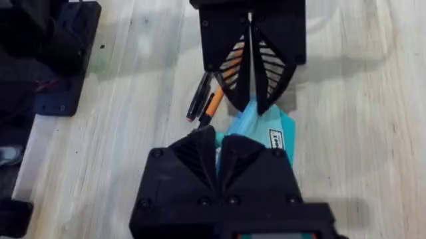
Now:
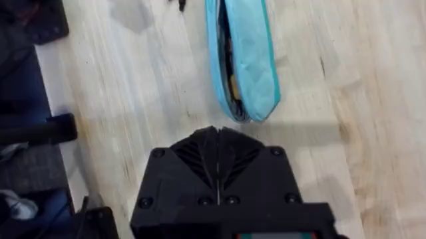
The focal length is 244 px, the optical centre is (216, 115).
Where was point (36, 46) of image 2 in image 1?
[37, 114]
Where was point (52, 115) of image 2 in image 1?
[13, 195]
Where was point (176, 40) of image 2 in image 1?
hidden
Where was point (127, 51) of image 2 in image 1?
[123, 157]
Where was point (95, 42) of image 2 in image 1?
[95, 133]
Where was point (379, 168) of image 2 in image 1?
out of view
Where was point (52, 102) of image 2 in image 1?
[20, 180]
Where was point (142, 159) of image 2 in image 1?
out of view
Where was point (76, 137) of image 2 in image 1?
[22, 235]
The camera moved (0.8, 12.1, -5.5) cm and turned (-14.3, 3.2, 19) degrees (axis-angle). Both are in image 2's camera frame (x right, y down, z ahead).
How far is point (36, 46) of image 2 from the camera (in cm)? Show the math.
In image 1: (37, 114)
Lens distortion: small
With the camera's turn undone = (37, 114) rotated by (14.3, -3.2, -19) degrees = (15, 116)
Parallax in y = 116 − 46 = 70 px
Pixels from centre = 116 − 115 = 1 px
Depth = (focal length × move down − pixels from centre × move ahead) / parallax = (244 × 12.1 − 1 × (-5.5)) / 70 = (2952.4 − (-5.5)) / 70 = 2957.9 / 70 = 42.3 cm
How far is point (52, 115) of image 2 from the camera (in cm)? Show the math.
In image 1: (13, 195)
Lens distortion: small
With the camera's turn undone = (13, 195) rotated by (14.3, -3.2, -19) degrees = (33, 195)
Parallax in y = 195 − 115 = 80 px
Pixels from centre = 195 − 115 = 80 px
Depth = (focal length × move down − pixels from centre × move ahead) / parallax = (244 × 12.1 − 80 × (-5.5)) / 80 = (2952.4 − (-440)) / 80 = 3392.4 / 80 = 42.4 cm
